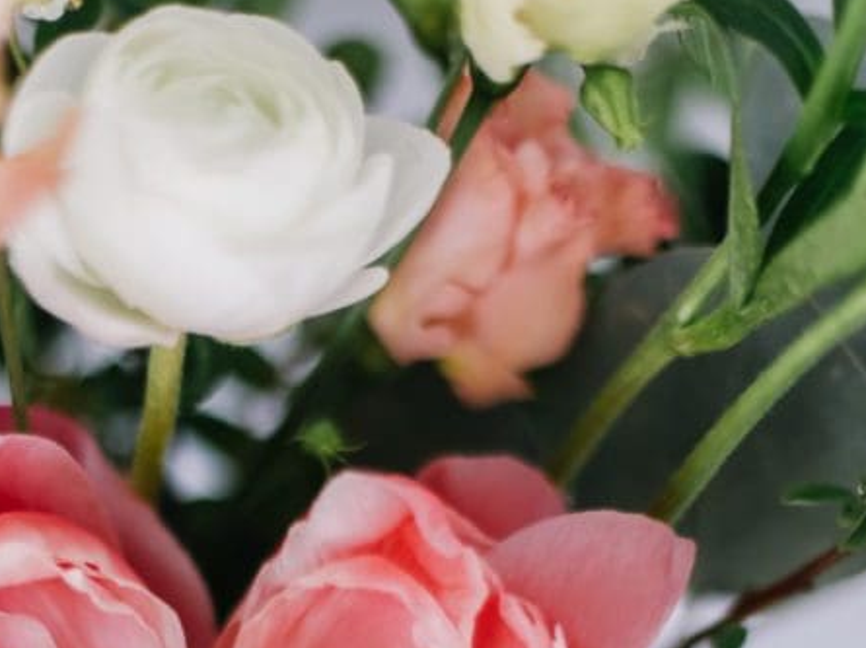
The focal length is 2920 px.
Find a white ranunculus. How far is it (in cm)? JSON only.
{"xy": [211, 180], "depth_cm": 37.3}
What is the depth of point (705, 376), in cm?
49.4
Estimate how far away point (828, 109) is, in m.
0.381
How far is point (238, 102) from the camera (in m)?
0.380
